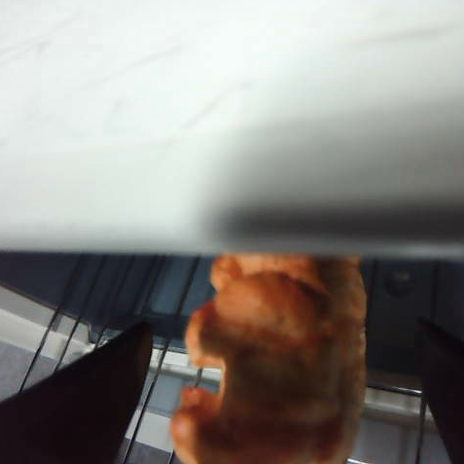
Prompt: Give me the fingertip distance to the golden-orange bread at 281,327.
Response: 2.9 cm.

